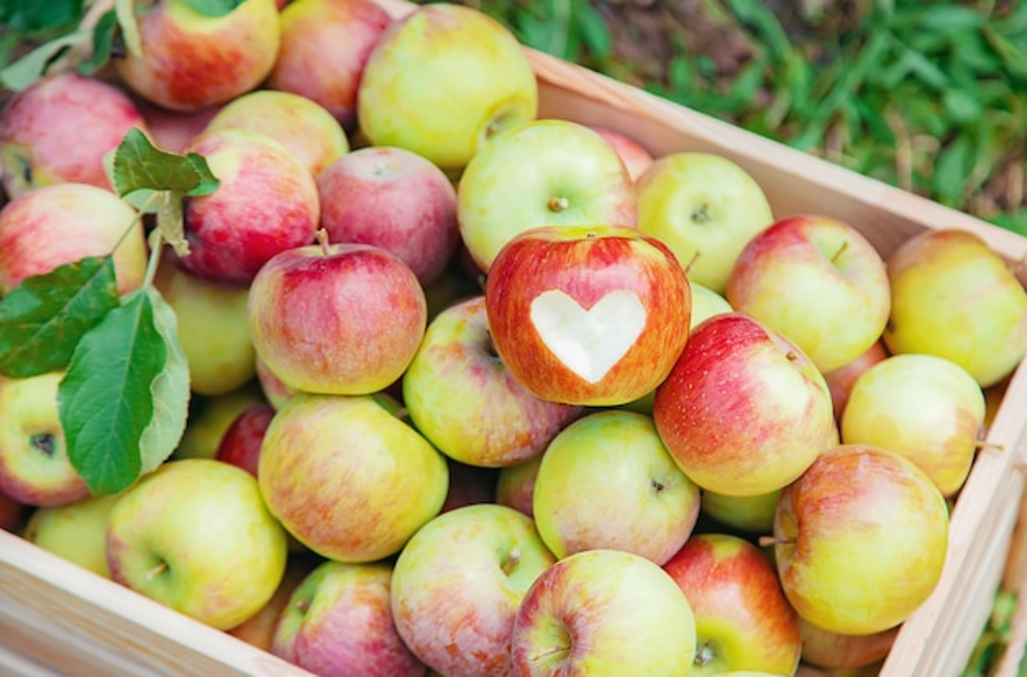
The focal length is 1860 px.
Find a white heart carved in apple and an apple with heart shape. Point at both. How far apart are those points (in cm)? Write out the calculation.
White heart carved in apple: pixel (589, 330), depth ≈ 66.5 cm
Apple with heart shape: pixel (588, 312), depth ≈ 66.0 cm
Difference across the image ≈ 0.6 cm
Depth difference = 66.5 − 66.0 = 0.5 cm
Total distance = √(difference across the image² + depth difference²) = √(0.6² + 0.5²) = 0.8 cm
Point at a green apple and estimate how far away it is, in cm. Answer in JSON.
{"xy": [350, 476], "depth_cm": 70.8}
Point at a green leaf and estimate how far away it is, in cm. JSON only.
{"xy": [112, 395], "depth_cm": 73.1}
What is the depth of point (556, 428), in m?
0.731
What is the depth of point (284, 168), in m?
0.761
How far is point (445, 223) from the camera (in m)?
0.779
